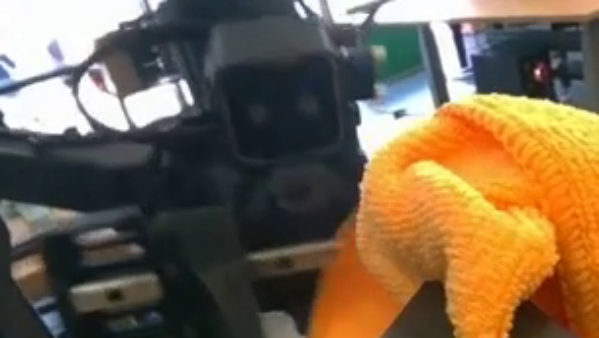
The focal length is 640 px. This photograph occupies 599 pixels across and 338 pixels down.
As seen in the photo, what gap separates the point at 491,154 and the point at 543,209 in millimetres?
14

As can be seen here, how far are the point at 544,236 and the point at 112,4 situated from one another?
5.09m

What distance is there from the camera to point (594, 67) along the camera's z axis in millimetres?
2768

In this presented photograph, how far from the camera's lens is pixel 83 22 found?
481.9 centimetres

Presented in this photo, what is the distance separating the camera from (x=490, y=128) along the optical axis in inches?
4.01

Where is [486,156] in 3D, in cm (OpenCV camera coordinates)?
(3.1, -0.2, 10.2)

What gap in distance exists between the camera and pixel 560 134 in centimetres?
9.7

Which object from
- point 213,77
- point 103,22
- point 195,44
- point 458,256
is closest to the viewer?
point 458,256

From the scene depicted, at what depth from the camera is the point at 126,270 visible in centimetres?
24.5

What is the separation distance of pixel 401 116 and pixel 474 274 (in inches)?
189.31

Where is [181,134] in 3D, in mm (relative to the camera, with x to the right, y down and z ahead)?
(-51, -15, 301)

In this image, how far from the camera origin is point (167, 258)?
0.745 ft

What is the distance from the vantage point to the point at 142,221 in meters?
0.24

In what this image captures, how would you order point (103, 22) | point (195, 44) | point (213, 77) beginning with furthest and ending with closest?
1. point (103, 22)
2. point (195, 44)
3. point (213, 77)

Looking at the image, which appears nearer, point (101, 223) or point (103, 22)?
point (101, 223)

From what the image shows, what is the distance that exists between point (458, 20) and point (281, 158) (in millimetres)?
2909

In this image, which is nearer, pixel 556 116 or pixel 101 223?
pixel 556 116

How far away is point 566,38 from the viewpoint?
11.238 feet

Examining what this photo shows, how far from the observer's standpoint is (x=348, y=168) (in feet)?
0.82

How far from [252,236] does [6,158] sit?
231 mm

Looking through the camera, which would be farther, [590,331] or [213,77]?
[213,77]

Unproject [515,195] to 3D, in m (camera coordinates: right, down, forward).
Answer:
(0.033, 0.004, 0.093)

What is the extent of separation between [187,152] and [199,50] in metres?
0.04
